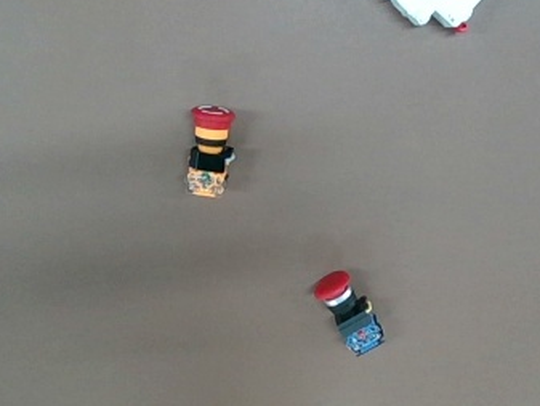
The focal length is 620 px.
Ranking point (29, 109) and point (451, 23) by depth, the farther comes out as point (29, 109).
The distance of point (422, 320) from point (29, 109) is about 420 mm.
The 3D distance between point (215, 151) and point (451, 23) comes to 228 mm.
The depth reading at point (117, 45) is 561 mm.
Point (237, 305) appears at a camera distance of 616 mm.
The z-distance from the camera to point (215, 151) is 553 mm.
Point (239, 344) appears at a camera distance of 626 mm.
